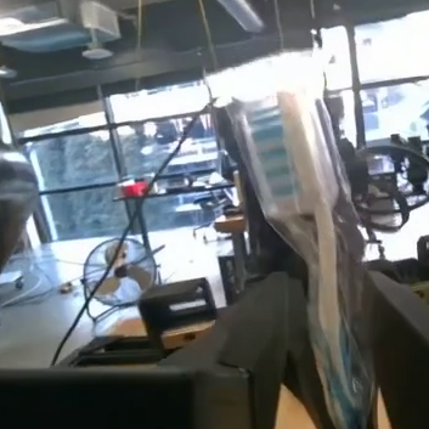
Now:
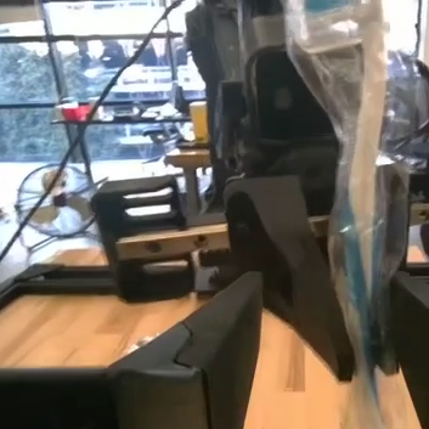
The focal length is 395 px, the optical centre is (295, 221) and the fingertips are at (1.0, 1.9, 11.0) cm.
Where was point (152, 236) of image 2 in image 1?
[189, 328]
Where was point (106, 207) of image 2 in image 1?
[150, 308]
